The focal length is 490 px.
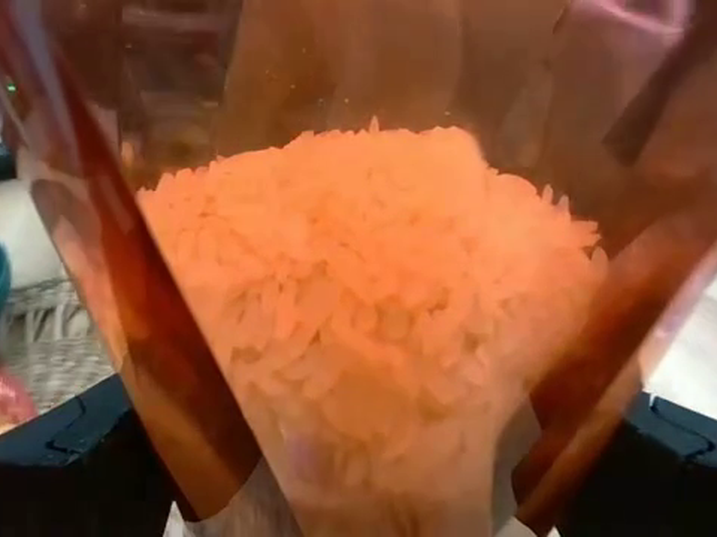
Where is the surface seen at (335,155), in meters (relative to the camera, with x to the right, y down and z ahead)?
(-0.003, -0.014, 0.059)

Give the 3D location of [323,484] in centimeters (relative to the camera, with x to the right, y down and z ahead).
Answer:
(-0.5, 3.0, 6.6)

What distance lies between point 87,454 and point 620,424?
0.073 metres

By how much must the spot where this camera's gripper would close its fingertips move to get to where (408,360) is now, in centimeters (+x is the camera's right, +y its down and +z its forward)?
(0.6, -0.8, -4.9)

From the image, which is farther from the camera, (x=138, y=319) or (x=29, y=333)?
(x=29, y=333)

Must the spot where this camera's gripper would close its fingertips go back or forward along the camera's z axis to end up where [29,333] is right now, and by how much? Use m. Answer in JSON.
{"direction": "forward", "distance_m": 0.149}

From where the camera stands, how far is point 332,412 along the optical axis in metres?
0.062

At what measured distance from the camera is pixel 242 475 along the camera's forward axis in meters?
0.068

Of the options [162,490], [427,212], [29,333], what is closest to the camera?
[427,212]

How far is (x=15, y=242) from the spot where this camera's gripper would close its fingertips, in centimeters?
38.9

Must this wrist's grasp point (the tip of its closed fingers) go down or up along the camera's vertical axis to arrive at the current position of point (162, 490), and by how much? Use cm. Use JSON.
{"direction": "down", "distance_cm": 2.0}

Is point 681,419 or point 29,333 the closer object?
point 681,419

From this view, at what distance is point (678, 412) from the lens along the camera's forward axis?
0.074 meters

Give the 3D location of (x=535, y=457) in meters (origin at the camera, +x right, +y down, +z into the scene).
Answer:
(0.025, 0.027, 0.071)

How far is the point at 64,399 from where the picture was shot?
22.5cm

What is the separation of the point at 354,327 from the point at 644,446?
43mm

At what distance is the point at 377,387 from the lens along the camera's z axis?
0.200 ft

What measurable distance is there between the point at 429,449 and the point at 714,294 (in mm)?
289

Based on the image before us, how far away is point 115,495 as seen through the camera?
0.065 m

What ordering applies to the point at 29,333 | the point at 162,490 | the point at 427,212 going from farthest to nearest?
the point at 29,333 > the point at 162,490 > the point at 427,212

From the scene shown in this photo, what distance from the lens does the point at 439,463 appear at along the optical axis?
6.5 centimetres

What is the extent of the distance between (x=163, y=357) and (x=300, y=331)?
0.062 ft

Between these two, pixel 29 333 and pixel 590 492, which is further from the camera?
pixel 29 333

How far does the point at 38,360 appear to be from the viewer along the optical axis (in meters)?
0.245

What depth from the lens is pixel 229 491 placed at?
0.226 feet

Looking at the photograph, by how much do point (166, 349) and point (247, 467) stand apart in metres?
0.021
